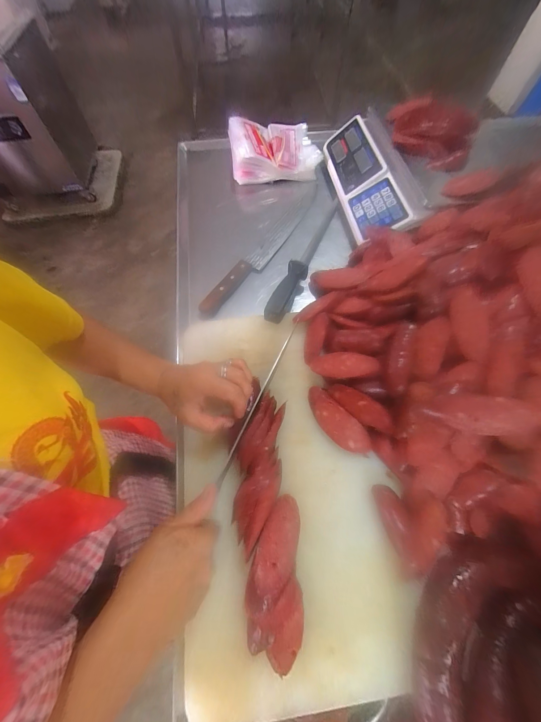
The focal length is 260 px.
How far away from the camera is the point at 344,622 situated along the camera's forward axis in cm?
26.3

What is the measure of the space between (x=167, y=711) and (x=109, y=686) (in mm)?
1110

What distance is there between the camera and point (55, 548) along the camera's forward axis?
0.557ft

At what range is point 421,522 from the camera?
0.287 metres

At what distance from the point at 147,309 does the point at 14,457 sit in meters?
1.557

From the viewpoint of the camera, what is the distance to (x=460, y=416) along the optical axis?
28.4 cm

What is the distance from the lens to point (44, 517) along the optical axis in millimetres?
164

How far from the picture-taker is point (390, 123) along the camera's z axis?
1.791ft

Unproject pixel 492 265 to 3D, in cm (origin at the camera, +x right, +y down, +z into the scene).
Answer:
(28.1, -12.1, 33.3)

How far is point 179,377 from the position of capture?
31.5 centimetres

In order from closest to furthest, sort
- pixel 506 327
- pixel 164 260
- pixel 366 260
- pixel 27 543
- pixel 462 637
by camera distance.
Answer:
1. pixel 27 543
2. pixel 462 637
3. pixel 506 327
4. pixel 366 260
5. pixel 164 260

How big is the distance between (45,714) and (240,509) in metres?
0.171

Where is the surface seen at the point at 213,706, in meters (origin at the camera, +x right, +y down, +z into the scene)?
(-0.052, 0.319, 0.244)

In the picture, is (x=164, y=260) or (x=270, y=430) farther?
(x=164, y=260)

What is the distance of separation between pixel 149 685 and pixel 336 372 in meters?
1.242

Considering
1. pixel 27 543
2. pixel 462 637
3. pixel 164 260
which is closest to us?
pixel 27 543

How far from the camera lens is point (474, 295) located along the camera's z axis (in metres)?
0.328

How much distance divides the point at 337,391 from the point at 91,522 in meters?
0.284

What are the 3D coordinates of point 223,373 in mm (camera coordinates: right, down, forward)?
(-55, 15, 310)

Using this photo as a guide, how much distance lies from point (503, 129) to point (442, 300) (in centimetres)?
104.9

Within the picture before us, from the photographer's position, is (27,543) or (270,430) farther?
(270,430)

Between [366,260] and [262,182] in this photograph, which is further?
[262,182]

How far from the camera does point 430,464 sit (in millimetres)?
304
